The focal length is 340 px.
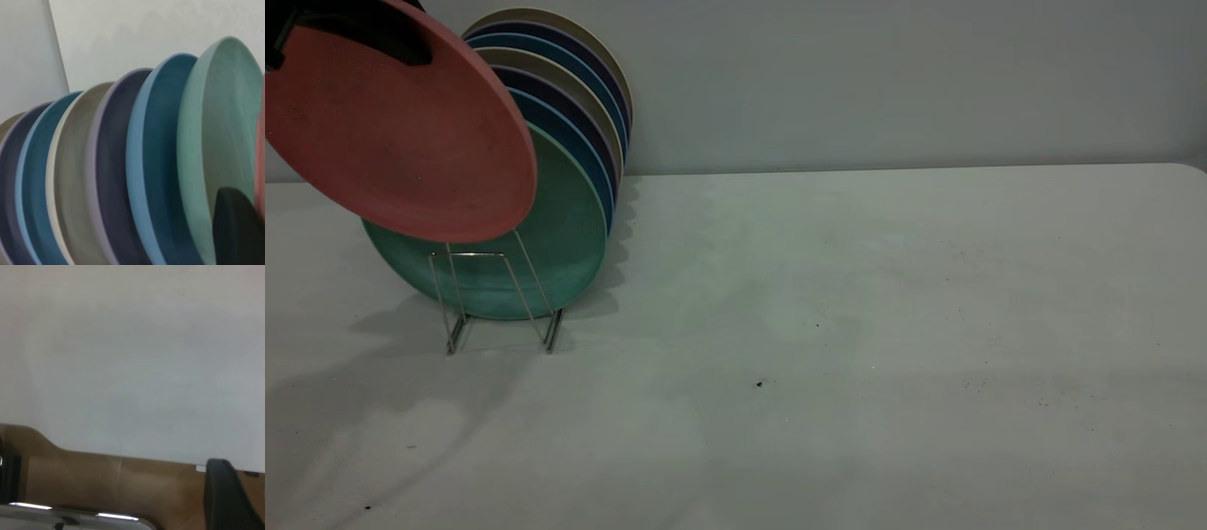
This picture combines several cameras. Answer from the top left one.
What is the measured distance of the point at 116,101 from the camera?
267 mm

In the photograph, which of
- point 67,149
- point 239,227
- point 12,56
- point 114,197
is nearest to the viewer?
point 239,227

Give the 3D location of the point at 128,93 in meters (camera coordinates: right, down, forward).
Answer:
(-0.003, -0.032, 0.281)

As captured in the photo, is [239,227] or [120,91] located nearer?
[239,227]

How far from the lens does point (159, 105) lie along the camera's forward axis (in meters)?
0.258

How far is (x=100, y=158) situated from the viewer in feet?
0.768

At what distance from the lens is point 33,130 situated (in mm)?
284

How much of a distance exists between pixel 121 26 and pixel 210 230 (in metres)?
0.303

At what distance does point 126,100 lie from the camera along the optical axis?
0.277 meters

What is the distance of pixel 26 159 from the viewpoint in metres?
0.269

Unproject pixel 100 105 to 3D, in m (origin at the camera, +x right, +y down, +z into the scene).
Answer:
(-0.024, -0.020, 0.255)

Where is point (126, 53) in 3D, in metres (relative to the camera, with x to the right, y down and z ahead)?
(-0.008, -0.097, 0.419)

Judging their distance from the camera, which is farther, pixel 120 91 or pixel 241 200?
pixel 120 91

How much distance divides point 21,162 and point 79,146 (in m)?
0.047

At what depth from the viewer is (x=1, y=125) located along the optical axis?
34.0 centimetres

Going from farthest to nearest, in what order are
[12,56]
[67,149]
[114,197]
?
[12,56]
[67,149]
[114,197]

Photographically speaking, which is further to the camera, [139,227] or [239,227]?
[139,227]

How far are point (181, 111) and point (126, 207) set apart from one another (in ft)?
0.264

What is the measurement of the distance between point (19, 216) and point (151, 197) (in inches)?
4.50

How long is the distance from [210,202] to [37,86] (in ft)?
1.029

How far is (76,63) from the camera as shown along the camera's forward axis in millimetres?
456

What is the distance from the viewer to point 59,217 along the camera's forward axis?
0.241m

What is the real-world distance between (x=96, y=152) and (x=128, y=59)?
8.46 inches
